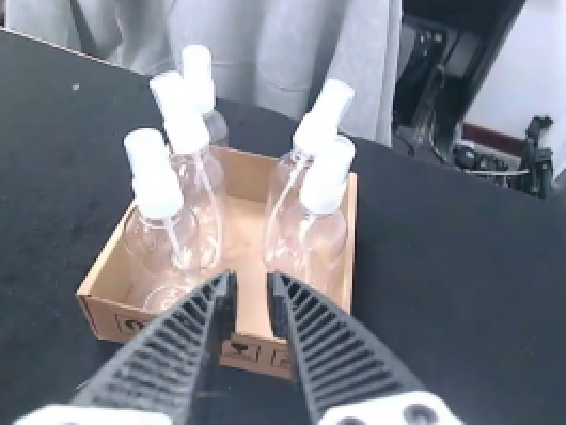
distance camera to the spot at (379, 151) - 44.4cm.
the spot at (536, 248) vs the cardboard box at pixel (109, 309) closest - The cardboard box at pixel (109, 309).
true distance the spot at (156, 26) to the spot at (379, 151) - 50.2cm.
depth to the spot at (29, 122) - 43.3cm.
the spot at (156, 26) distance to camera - 74.3cm.
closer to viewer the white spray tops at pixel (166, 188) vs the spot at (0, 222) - The white spray tops at pixel (166, 188).
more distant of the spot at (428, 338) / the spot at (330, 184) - The spot at (428, 338).
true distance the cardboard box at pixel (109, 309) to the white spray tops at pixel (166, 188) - 8.5cm.
